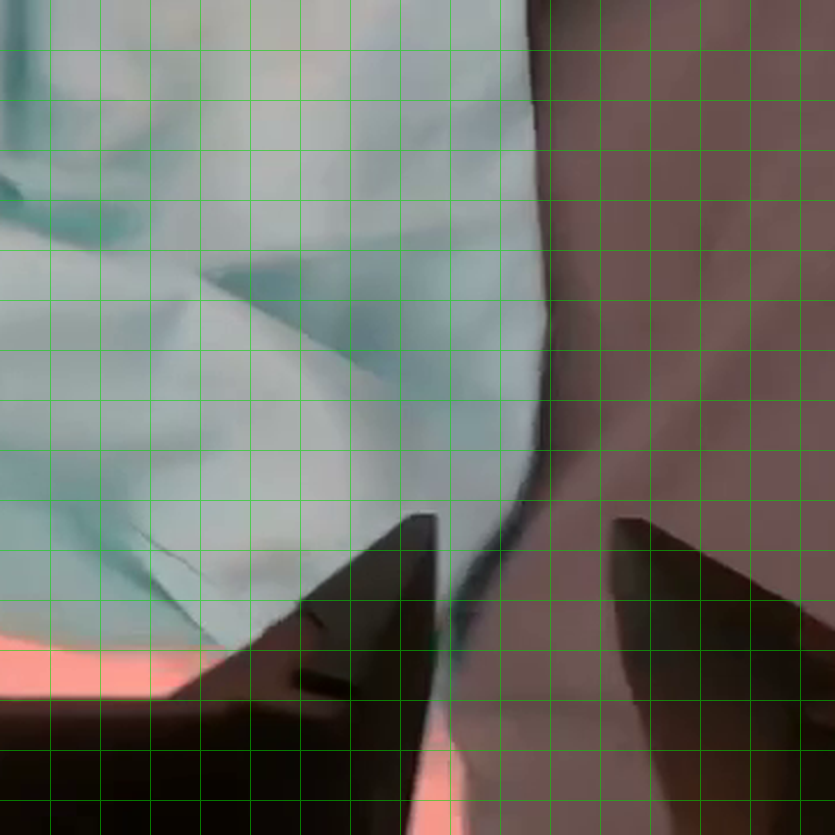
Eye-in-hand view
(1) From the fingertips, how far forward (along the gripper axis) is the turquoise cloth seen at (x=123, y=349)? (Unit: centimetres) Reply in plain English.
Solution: Roughly 12.8 cm ahead of the tips.
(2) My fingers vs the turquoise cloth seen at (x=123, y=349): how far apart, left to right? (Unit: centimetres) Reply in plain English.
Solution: 11.1 cm left or so.
